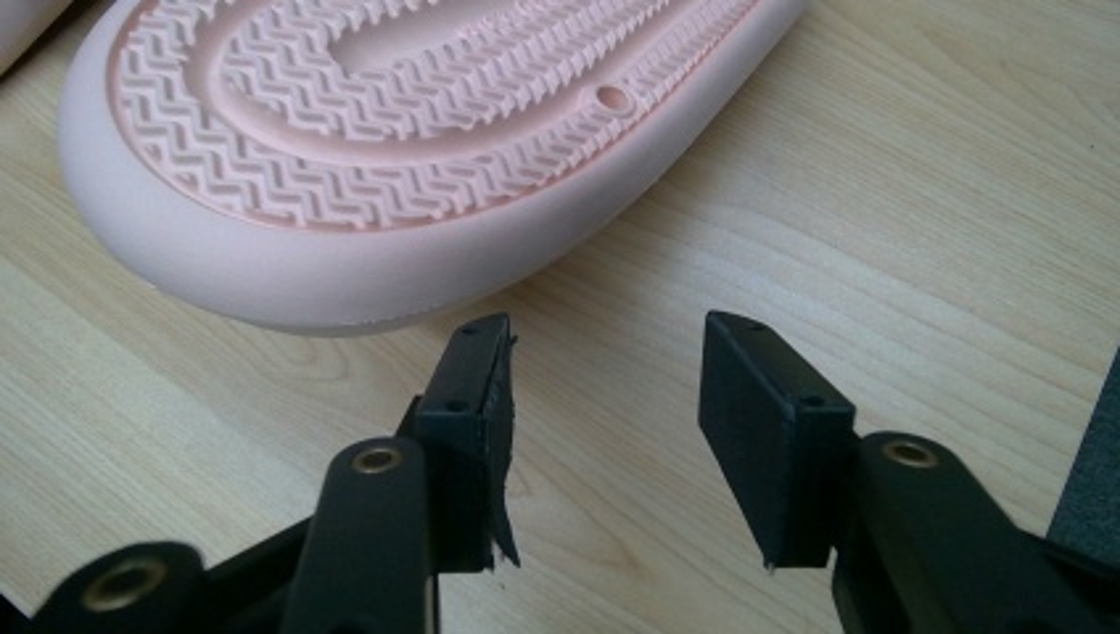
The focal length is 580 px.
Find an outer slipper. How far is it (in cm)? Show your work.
Position in the image: (344, 157)
Opposite edges: (64, 166), (669, 166)
Span in pixels = 669 − 64 = 605 px
True span ≈ 12.7 cm
Distance = focal length × true span ÷ span in pixels = 580 × 12.7 ÷ 605 = 12.2 cm
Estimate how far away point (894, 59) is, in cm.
22.9
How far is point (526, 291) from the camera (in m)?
0.209
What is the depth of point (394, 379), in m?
0.202
